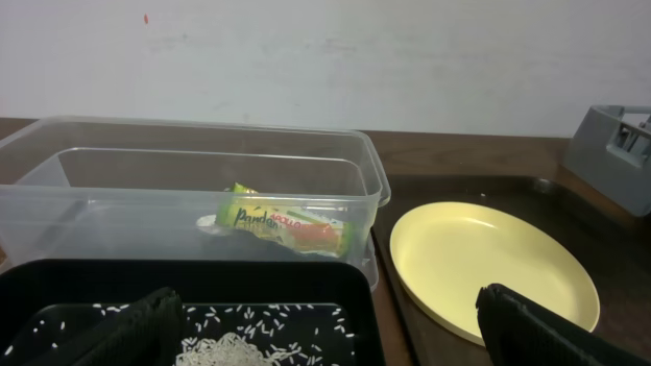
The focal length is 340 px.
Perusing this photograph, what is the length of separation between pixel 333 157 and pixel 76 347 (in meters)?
0.315

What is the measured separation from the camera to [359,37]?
535 mm

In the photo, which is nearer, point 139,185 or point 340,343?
point 340,343

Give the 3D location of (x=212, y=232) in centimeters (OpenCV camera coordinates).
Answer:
(-8.8, 3.8, 26.3)

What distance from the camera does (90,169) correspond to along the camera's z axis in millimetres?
355

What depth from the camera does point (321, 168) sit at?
1.222 feet

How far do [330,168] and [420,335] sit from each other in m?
0.186

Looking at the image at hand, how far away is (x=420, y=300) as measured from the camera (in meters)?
0.285

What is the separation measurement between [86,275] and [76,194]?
2.73 inches

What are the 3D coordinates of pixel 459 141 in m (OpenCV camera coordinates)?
(0.242, -0.075, 0.607)

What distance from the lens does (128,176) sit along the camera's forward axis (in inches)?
14.36

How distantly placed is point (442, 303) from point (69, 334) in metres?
0.293

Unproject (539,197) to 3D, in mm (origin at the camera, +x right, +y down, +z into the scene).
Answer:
(295, 20, 459)

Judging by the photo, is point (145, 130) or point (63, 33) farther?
point (63, 33)

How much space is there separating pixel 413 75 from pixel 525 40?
193 mm

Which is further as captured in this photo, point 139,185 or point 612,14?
point 612,14

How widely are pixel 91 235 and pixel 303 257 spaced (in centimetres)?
16.7

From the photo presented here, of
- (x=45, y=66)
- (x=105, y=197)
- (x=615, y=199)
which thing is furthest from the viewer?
(x=45, y=66)

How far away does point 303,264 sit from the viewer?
27.0 cm

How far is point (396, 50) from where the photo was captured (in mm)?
550

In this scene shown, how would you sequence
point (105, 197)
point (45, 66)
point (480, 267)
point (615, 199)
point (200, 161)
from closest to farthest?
point (105, 197) → point (480, 267) → point (200, 161) → point (615, 199) → point (45, 66)

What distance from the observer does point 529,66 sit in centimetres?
58.1

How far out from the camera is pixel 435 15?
527mm
